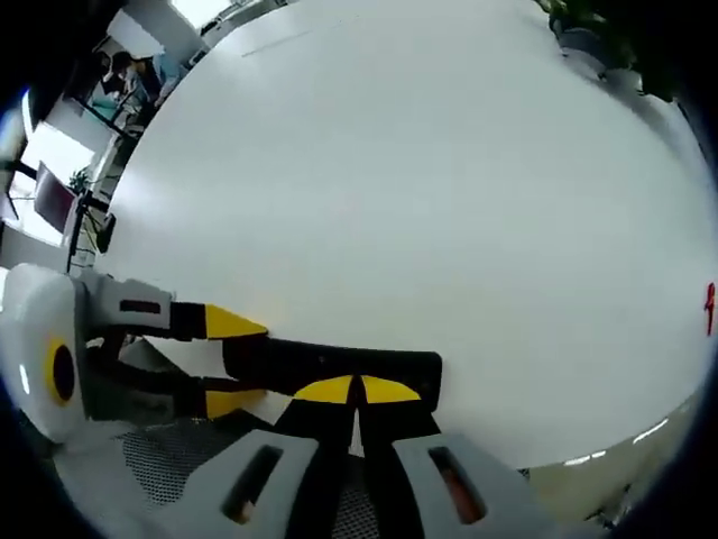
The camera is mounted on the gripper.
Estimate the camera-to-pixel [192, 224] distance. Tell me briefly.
Depth: 21.0 centimeters.
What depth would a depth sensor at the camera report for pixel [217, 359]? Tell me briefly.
16.1 centimeters or so.
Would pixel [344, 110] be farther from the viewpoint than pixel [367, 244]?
Yes.
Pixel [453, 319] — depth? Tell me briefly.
Around 13.2 centimeters.
